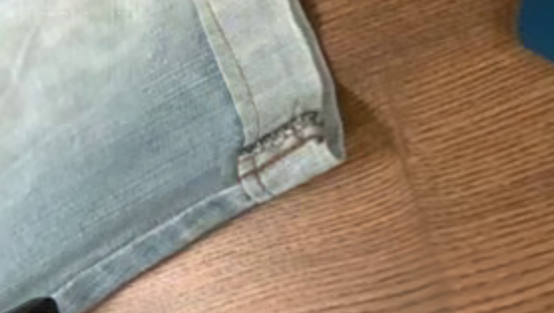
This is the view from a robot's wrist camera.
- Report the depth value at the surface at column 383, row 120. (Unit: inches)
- ~8.6 inches
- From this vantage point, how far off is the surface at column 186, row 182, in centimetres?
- ~25.1 centimetres
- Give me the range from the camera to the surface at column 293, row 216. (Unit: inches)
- ~9.1 inches
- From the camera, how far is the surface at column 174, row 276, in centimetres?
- ~25.3 centimetres
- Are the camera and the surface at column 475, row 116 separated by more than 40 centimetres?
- no
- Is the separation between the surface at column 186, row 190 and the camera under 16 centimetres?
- no
